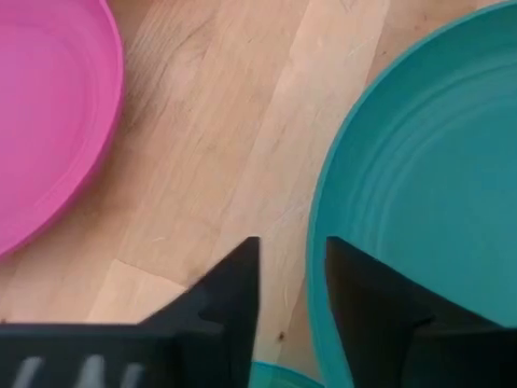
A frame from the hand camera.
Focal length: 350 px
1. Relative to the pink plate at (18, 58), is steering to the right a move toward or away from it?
Away from.
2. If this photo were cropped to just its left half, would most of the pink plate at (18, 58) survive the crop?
Yes.
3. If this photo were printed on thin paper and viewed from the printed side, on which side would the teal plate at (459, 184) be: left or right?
Right.
